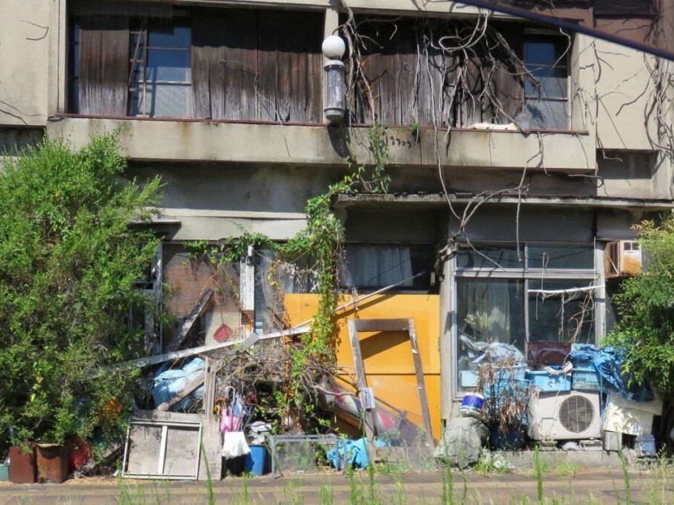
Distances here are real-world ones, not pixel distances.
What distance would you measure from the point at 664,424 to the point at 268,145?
289 inches

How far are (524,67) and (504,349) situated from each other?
4.70 metres

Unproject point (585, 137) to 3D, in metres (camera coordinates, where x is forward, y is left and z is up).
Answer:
(13.01, -3.98, 1.85)

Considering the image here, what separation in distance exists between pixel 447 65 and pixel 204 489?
7.73 meters

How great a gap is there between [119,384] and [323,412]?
3123mm

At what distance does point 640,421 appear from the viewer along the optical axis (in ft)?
39.3

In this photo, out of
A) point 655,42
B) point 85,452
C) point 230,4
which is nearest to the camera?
point 655,42

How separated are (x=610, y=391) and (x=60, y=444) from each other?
25.9ft

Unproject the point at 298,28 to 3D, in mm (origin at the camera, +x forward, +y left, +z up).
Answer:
(13087, 623, 3629)

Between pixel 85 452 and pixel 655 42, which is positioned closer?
pixel 655 42

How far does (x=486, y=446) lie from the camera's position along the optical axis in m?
11.7

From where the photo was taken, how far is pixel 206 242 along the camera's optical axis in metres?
12.4

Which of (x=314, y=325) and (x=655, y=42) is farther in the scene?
(x=314, y=325)

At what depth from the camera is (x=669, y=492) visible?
6.59 metres

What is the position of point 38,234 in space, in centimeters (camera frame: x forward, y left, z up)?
(1052, 389, 23)

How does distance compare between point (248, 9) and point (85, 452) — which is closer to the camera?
point (85, 452)

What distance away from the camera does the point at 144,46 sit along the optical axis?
12.7 metres

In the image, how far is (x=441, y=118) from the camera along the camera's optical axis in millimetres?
13131

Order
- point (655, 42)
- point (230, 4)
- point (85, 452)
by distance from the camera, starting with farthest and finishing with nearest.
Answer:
1. point (230, 4)
2. point (85, 452)
3. point (655, 42)

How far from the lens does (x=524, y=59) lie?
1359 cm

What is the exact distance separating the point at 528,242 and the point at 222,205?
15.9ft

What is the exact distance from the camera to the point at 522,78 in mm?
13524

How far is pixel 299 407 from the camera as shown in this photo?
11.6m
